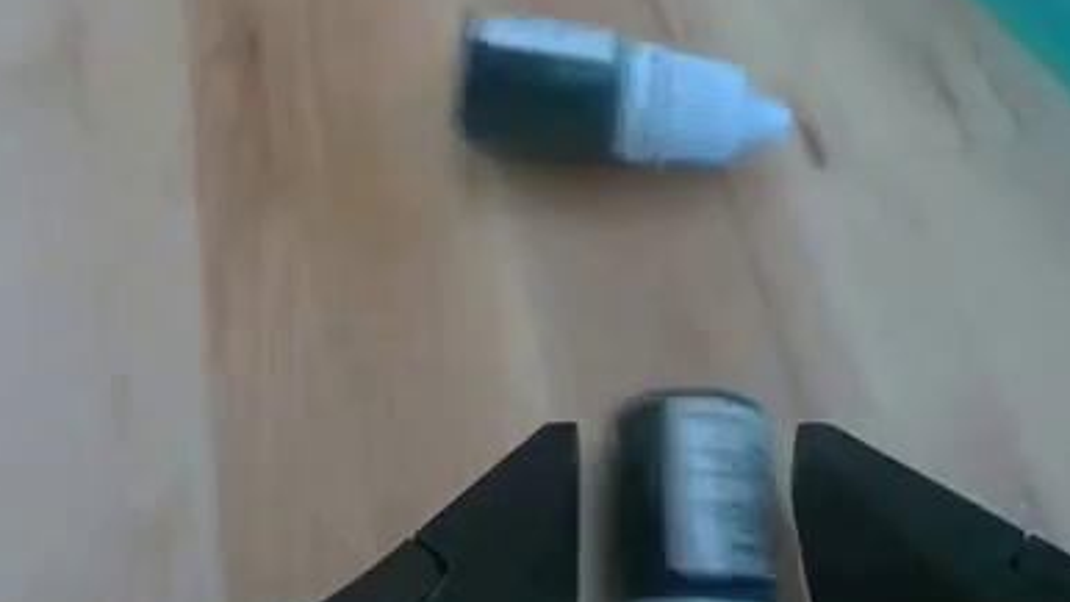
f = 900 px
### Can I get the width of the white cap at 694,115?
0.016 metres.

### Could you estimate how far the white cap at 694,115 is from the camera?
0.131 metres.

